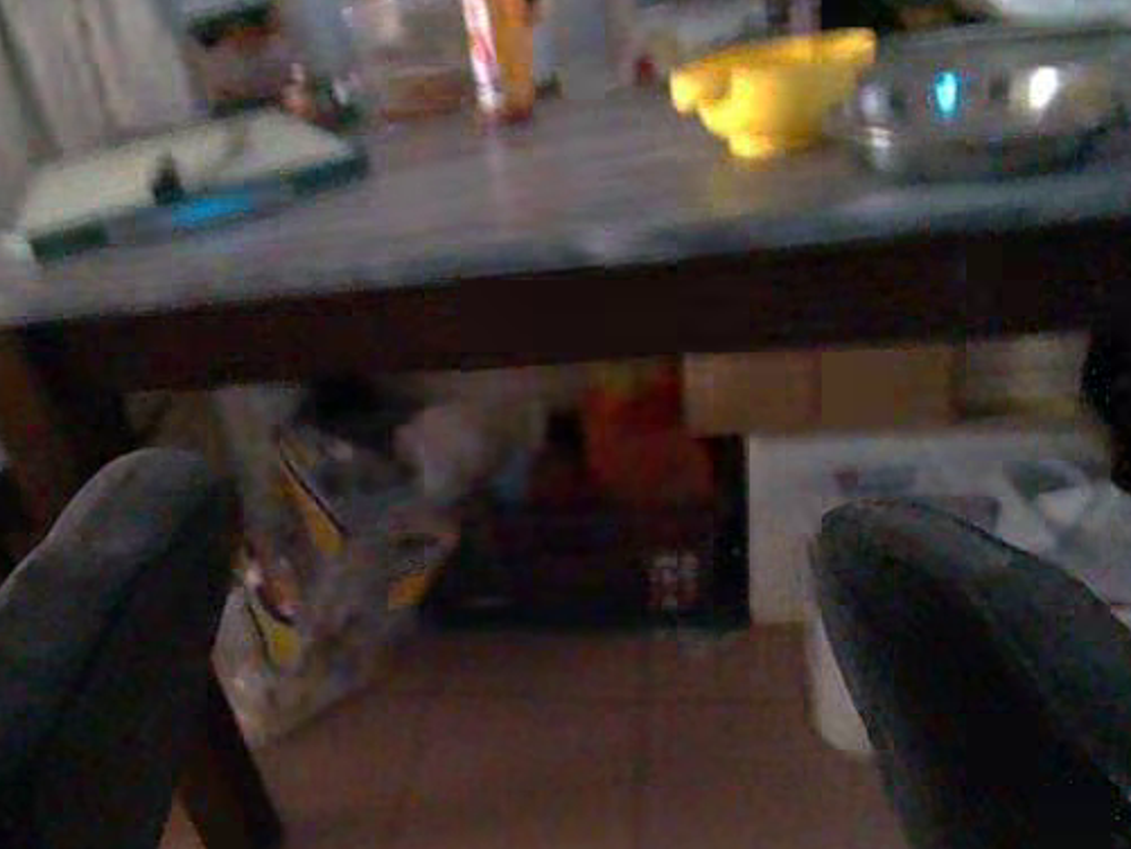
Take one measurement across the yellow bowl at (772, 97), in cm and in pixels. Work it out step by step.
Physical span: about 10.6 cm
Endpoints: (681, 112), (855, 85)
Span in the image = sqrt((855 - 681)^2 + (112 - 85)^2) = 176 px
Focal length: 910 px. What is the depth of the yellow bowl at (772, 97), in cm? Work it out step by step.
Depth = focal length * physical span / span in the image = 910 * 10.6 / 176 = 54.8 cm
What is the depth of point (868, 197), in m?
0.480
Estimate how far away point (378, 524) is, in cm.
112.9
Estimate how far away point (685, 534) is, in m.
1.154
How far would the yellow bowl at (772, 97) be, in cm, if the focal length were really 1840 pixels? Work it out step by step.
Depth = focal length * physical span / span in the image = 1840 * 10.6 / 176 = 110.8 cm
